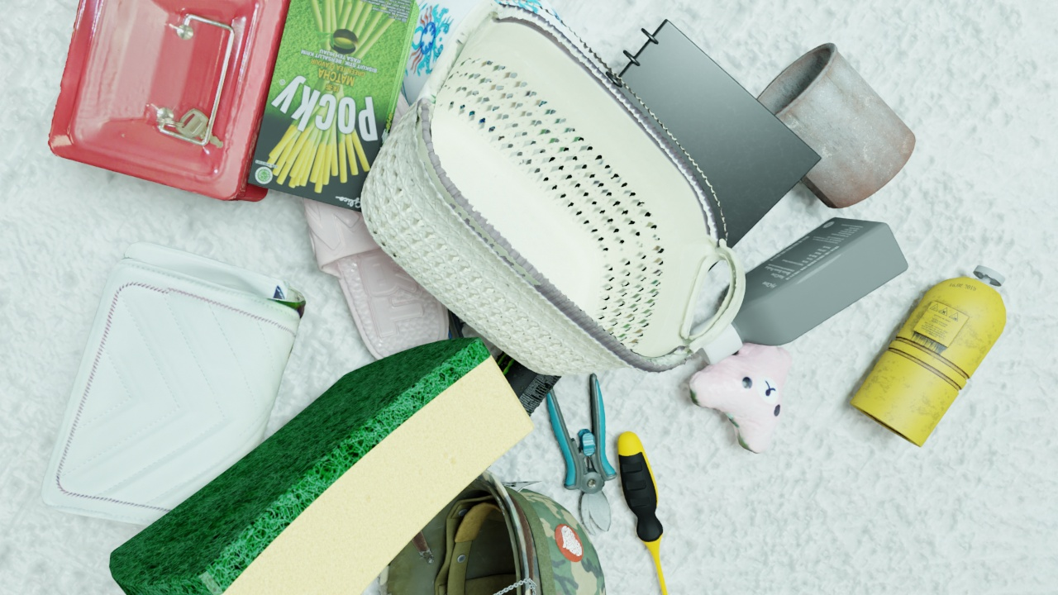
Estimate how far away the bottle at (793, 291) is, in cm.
64.4
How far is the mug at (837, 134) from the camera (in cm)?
63.0
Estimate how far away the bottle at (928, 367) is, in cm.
67.7
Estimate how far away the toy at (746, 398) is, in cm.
67.1
